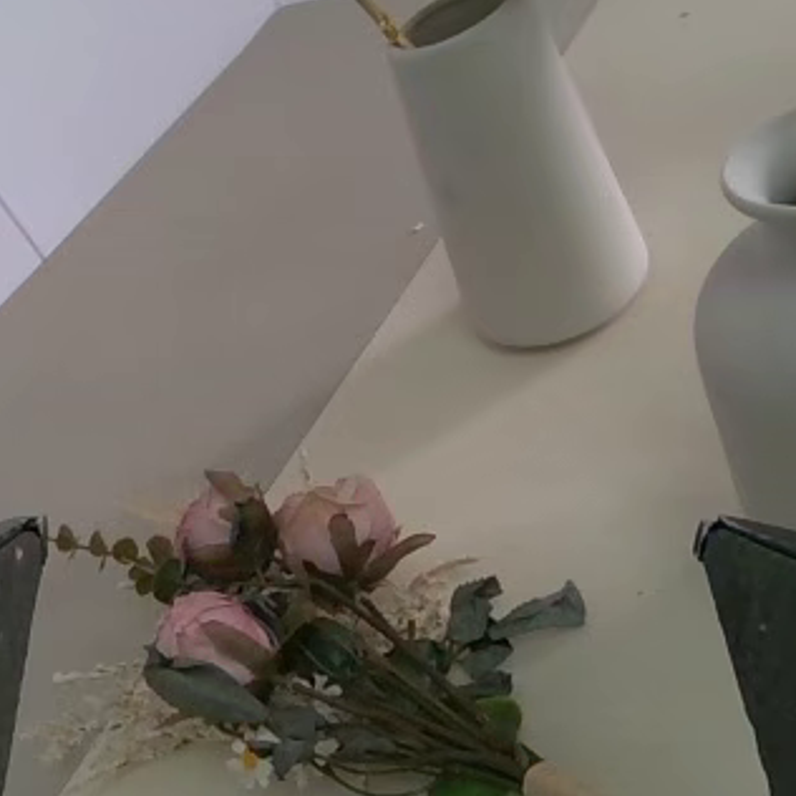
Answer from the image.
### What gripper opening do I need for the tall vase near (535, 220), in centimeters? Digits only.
6.6

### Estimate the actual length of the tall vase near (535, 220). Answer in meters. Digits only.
0.144

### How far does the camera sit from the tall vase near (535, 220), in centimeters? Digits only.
38.4

